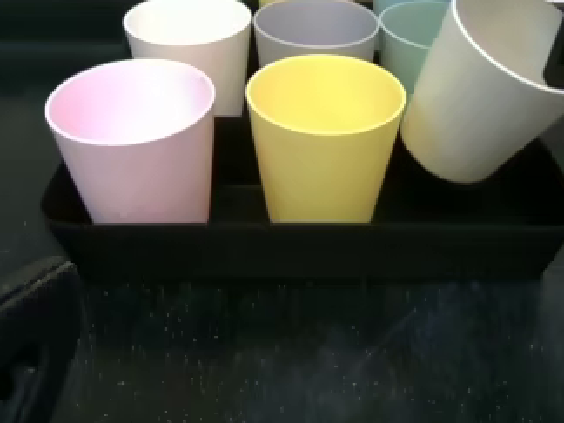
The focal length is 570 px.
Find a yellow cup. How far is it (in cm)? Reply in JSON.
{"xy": [326, 138], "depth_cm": 24.5}
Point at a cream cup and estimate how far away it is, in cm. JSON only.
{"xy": [486, 93], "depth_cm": 23.7}
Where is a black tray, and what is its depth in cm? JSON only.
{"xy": [295, 244], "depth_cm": 27.3}
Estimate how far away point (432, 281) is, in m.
0.292
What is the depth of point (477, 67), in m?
0.234
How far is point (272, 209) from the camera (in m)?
0.293
